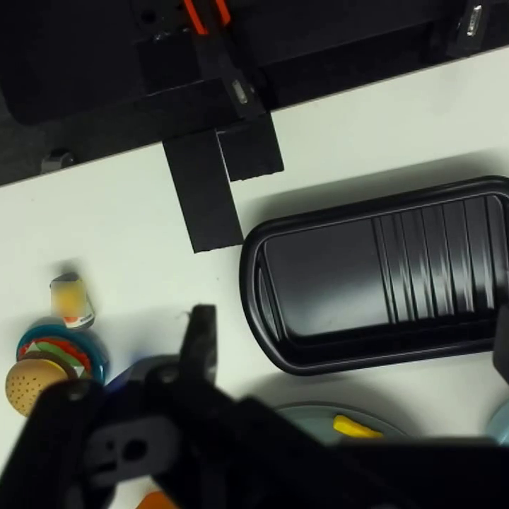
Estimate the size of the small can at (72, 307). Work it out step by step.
True size ~ 5.7 cm
Edges: (61, 274), (80, 329)
Size in pixels = sqrt((80 - 61)**2 + (329 - 274)**2) = 58 px
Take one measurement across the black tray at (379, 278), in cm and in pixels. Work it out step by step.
True size ~ 15.1 cm
Edges: (381, 198), (413, 360)
Size in pixels = sqrt((413 - 381)**2 + (360 - 198)**2) = 165 px
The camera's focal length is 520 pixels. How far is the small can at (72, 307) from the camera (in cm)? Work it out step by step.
Depth = focal length * true size / size in pixels = 520 * 5.7 / 58 = 51.1 cm
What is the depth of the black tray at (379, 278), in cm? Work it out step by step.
Depth = focal length * true size / size in pixels = 520 * 15.1 / 165 = 47.6 cm
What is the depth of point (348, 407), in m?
0.52
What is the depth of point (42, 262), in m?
0.53
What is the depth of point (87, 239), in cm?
51.1
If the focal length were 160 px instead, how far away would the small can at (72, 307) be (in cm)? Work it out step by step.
Depth = focal length * true size / size in pixels = 160 * 5.7 / 58 = 15.7 cm
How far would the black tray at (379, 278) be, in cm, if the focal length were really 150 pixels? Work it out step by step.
Depth = focal length * true size / size in pixels = 150 * 15.1 / 165 = 13.7 cm
